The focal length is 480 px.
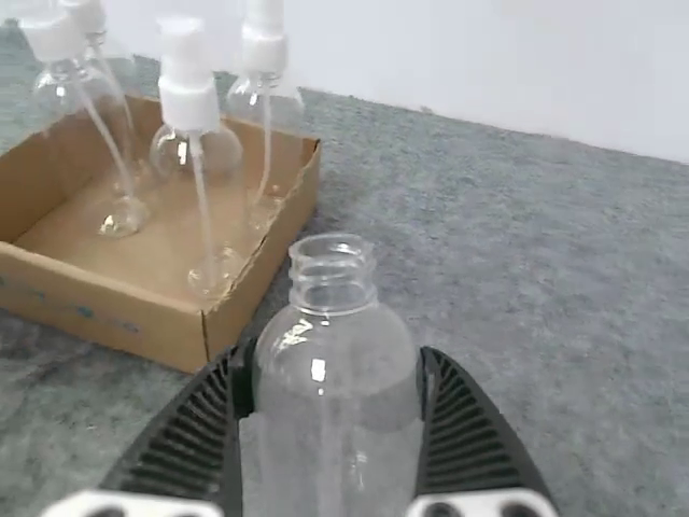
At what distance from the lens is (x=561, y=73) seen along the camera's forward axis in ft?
1.544

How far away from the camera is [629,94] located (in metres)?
0.471

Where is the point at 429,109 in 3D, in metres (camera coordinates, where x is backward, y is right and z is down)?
(-0.528, 0.082, -0.163)

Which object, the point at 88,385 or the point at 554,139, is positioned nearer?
the point at 88,385

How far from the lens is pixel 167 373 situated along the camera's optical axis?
296 mm

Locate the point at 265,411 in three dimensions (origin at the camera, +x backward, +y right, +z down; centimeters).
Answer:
(-11.7, -2.1, 3.7)

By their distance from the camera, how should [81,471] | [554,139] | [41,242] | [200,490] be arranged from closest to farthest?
1. [200,490]
2. [81,471]
3. [41,242]
4. [554,139]

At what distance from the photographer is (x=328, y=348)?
0.371 ft

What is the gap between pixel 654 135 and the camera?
1.616 feet

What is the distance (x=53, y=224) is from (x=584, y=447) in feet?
1.351

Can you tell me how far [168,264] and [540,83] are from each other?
0.389 meters

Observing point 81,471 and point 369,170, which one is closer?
point 81,471

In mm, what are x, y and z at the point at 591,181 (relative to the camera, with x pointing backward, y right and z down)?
(-474, 231, -76)

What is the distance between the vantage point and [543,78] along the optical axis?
479mm

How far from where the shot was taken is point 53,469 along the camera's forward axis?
25.5cm

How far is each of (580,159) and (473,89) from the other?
13.1cm

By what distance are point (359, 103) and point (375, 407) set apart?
0.469 meters

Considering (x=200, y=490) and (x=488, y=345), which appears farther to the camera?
(x=488, y=345)

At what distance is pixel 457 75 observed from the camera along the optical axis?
499 millimetres

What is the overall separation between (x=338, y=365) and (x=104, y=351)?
24.7 centimetres

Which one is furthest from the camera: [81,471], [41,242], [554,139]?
[554,139]

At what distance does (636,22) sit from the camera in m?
0.425

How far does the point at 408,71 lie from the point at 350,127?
0.285ft
